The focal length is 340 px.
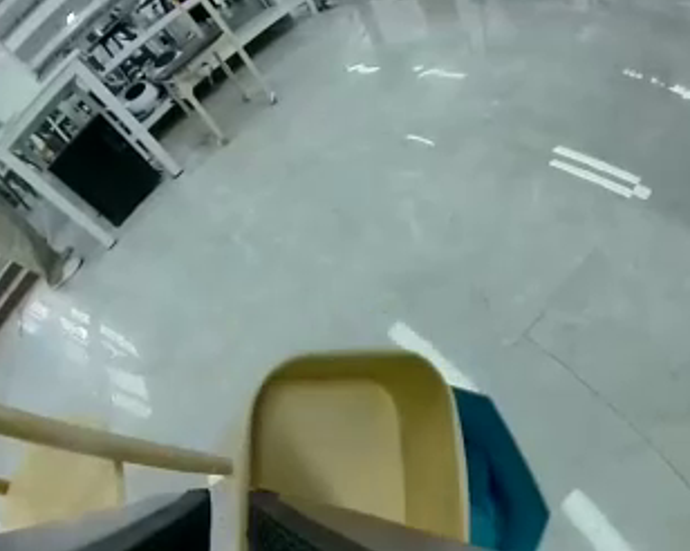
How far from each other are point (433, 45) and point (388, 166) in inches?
30.83

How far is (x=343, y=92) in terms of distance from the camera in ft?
4.401

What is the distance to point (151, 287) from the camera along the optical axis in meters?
1.077

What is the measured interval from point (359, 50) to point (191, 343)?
5.202ft

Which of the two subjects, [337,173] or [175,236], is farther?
[175,236]

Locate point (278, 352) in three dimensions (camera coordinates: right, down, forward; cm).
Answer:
(-13.6, 16.5, 70.1)

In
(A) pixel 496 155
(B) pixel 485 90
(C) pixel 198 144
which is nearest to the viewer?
(A) pixel 496 155

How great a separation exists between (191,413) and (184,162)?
1.475m

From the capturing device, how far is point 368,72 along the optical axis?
137.2 cm

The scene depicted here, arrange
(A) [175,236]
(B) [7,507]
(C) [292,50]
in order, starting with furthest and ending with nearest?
1. (C) [292,50]
2. (A) [175,236]
3. (B) [7,507]

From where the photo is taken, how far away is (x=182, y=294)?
38.19 inches

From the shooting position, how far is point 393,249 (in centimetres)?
75.8

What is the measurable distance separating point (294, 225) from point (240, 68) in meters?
2.116

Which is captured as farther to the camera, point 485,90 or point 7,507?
point 485,90

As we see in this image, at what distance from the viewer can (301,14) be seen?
9.144 feet

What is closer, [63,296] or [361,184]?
[361,184]

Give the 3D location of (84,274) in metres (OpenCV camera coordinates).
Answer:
(-1.385, -0.043, 1.455)

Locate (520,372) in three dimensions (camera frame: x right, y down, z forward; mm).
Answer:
(276, 139, 514)

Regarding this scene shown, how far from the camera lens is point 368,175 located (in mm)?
944

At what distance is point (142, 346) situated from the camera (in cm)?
90.1

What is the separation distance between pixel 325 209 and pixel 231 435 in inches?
24.52

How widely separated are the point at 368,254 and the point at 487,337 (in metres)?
0.311

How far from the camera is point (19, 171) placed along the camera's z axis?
39.41 inches
